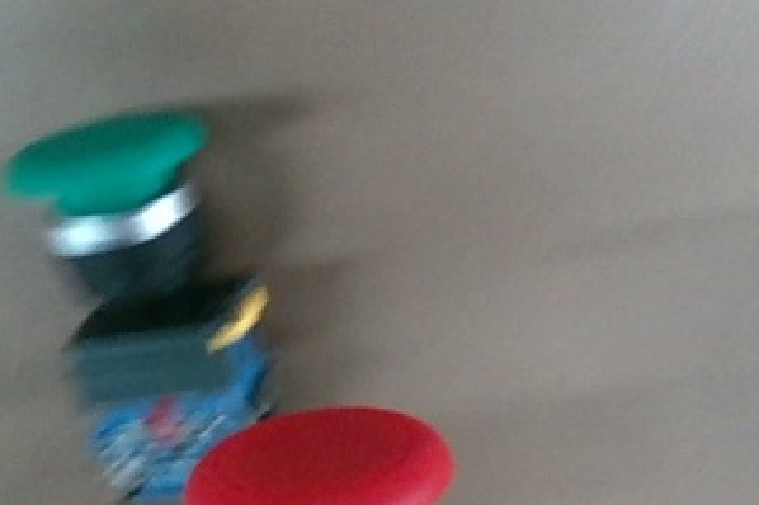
In a swap of the green-capped button near (115, 163) and the red button near (318, 491), is the green-capped button near (115, 163)'s trip across the image toward the right or left?
(1) right (2) left
1
Assuming the lens faces north, is the red button near (318, 491) east or west of the green-capped button near (115, 163)?
(1) west (2) east
2
